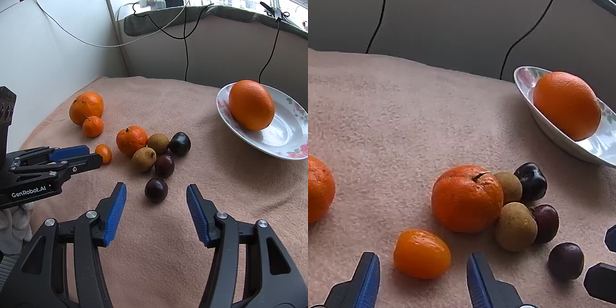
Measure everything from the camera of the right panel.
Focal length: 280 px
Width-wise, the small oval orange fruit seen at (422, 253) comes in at 3 centimetres.
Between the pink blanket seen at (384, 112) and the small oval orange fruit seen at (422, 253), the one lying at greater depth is the pink blanket.
